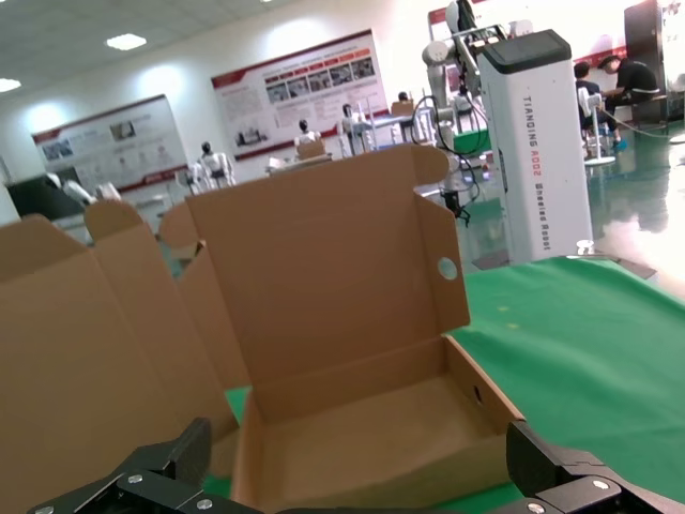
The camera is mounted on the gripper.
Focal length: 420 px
Q: Estimate the camera's range to point (40, 38). Answer in cm. Format: JSON
A: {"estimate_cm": 411.7}
Q: Can you measure point (209, 220) to point (178, 100) in cm? Format: JSON
A: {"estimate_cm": 530.9}
Q: Depth estimate for point (17, 155), please. Answer in cm. Format: JSON
A: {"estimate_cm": 520.7}
Q: Measure point (40, 38) to point (17, 155), straight line. Answer in cm. Format: JSON
A: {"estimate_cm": 178.1}
